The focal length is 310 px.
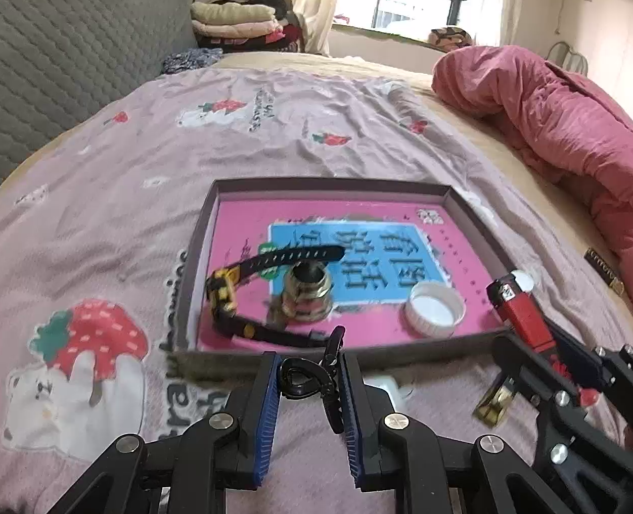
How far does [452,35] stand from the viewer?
220.5 centimetres

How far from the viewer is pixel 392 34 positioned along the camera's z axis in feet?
7.663

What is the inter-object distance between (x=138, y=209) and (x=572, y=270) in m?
0.585

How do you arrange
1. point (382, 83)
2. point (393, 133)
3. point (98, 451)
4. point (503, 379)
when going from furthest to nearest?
point (382, 83) → point (393, 133) → point (503, 379) → point (98, 451)

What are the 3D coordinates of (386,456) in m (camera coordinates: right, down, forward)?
(0.018, 0.051, 0.067)

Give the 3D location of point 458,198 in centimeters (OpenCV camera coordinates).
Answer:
(18.2, -7.7, 36.8)

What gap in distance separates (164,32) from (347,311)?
1487 mm

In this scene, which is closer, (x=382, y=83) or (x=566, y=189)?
(x=566, y=189)

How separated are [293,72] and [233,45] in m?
0.973

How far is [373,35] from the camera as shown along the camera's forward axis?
7.722ft

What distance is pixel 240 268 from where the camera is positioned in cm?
24.7

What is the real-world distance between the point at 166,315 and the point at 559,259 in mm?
495

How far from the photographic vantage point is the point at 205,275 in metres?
0.265

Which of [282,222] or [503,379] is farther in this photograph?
[282,222]

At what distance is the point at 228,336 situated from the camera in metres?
0.213

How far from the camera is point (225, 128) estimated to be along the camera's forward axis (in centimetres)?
53.0

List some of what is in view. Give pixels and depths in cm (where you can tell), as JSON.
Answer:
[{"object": "small black clip", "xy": [305, 382], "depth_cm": 11.7}, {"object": "white earbud case", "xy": [391, 384]}, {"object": "white cap", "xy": [437, 309], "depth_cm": 25.1}, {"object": "brass fitting", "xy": [305, 291], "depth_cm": 22.8}]

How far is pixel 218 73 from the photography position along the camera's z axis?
0.856 metres
